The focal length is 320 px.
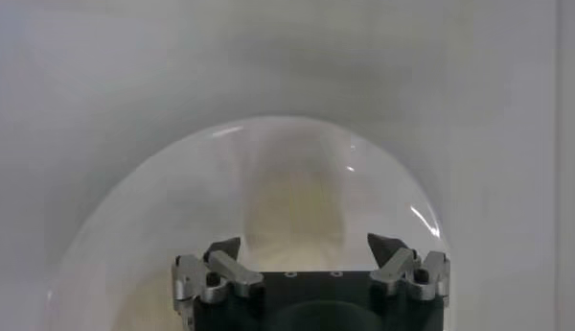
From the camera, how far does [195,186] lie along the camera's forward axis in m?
0.230

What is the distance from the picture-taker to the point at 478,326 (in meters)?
0.310

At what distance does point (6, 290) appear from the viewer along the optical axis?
204 mm

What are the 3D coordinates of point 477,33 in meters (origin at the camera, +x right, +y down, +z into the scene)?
(0.188, -0.131, 0.309)

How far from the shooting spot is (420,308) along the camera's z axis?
14.3 centimetres

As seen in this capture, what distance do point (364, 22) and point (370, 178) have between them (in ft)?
0.447

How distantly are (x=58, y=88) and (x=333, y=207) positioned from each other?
21.6 centimetres

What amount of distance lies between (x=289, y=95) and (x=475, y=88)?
192 millimetres

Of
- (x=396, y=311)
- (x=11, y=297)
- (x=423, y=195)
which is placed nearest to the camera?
(x=396, y=311)

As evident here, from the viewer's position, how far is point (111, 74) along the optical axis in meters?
0.221

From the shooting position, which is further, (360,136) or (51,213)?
(360,136)

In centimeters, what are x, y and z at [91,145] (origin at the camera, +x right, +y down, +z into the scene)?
(-13.5, -1.4, 21.8)

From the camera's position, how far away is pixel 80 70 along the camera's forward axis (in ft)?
0.709

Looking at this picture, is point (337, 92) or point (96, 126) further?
point (337, 92)

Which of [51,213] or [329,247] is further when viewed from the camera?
[329,247]

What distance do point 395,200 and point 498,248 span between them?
0.141 m

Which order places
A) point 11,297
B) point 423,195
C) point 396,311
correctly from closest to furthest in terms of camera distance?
point 396,311 < point 11,297 < point 423,195

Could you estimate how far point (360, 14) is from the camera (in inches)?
10.80

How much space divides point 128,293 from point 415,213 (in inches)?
9.38

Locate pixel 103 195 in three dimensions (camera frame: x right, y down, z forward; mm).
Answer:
(-128, 21, 220)

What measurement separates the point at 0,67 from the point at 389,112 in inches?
11.27

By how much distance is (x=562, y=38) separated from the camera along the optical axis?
0.335m

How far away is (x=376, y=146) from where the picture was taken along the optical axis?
0.863 ft
